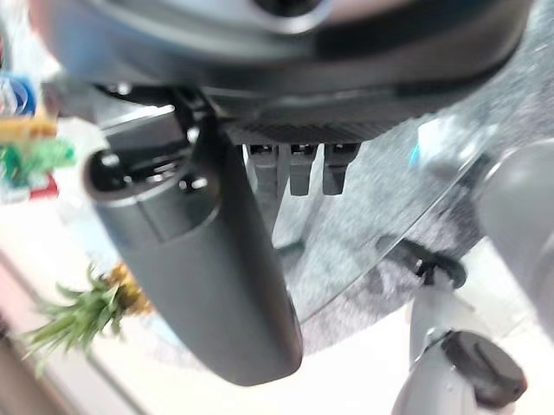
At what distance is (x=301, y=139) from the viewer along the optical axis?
7.3 centimetres

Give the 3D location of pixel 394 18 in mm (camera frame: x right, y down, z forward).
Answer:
(18, -30, 40)

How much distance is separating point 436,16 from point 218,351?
0.279 ft

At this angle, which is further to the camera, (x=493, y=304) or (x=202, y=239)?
(x=493, y=304)

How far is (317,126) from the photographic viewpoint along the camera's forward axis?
0.064 metres

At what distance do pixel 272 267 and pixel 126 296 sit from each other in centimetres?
35.1

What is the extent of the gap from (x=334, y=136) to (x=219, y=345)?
64 millimetres

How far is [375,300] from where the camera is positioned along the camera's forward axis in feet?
2.291

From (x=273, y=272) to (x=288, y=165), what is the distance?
0.095 metres

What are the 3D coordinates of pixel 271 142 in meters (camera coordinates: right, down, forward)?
(-0.001, -0.021, 0.074)

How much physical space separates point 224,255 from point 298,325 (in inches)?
2.13

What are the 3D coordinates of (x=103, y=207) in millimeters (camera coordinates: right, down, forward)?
(-32, -2, 48)

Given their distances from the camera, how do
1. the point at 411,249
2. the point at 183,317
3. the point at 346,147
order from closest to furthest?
the point at 183,317, the point at 346,147, the point at 411,249

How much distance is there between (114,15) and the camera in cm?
3.7

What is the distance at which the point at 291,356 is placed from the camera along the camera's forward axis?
0.084 meters

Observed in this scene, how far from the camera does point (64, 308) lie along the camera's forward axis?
1.038 ft

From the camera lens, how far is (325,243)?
403 mm

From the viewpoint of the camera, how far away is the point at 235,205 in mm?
58

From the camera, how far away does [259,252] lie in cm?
6.7

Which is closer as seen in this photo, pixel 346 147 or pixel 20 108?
pixel 346 147

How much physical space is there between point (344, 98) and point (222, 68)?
0.078 ft

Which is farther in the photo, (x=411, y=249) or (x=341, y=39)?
(x=411, y=249)

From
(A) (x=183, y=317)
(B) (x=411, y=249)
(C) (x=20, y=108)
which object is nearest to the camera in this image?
(A) (x=183, y=317)
